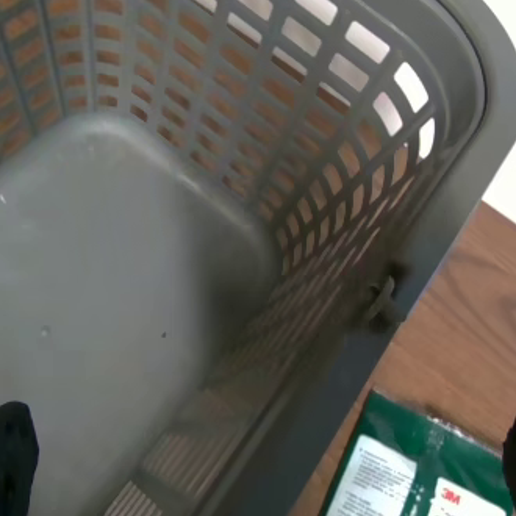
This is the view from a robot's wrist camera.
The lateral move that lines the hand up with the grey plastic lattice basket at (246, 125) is 2.0 cm left.
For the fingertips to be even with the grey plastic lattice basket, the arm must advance 31.7 cm.
